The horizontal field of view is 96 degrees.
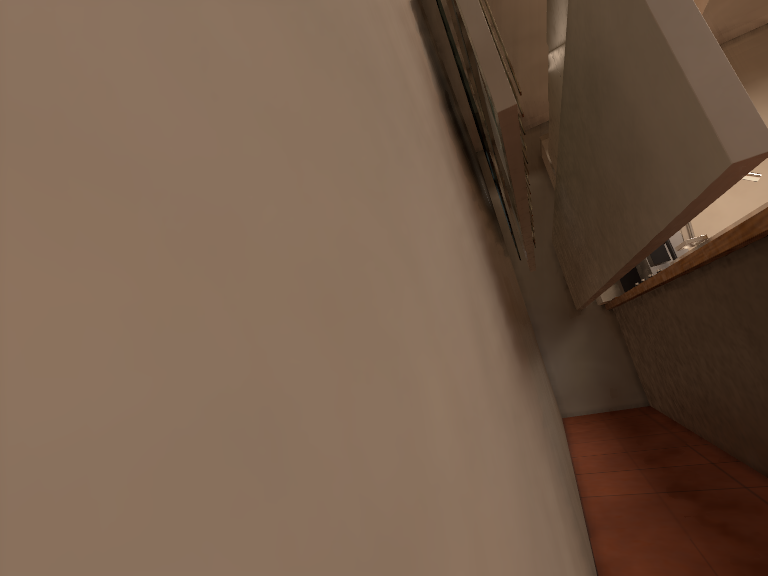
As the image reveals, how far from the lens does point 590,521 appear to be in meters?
1.35

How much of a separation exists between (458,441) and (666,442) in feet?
8.32

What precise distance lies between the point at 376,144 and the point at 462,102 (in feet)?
10.88

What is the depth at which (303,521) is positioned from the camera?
0.09 meters

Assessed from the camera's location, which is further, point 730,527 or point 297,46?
point 730,527

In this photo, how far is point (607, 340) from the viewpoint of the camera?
3113 millimetres

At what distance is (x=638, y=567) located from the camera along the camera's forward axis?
104.0cm

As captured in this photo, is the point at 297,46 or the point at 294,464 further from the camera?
the point at 297,46

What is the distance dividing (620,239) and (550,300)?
7.399 ft

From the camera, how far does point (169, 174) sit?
0.08 m

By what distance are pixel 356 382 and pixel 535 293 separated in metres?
3.63

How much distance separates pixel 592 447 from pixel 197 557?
2.72 meters

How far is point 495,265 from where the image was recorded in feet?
3.47

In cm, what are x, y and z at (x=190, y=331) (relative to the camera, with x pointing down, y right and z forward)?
(0.9, -4.1, 7.3)

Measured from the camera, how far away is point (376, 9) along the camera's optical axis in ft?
1.43

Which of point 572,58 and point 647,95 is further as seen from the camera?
point 572,58

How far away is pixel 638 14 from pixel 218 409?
995mm

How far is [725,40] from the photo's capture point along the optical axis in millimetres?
3037

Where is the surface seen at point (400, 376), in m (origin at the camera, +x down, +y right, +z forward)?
(0.043, 0.008, 0.165)

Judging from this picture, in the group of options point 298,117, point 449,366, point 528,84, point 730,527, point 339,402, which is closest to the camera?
point 339,402

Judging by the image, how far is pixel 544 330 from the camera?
10.962 ft

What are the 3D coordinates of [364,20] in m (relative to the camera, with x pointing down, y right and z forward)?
(-0.269, -0.020, 0.344)

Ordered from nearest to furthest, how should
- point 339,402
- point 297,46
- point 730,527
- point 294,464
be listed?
point 294,464, point 339,402, point 297,46, point 730,527
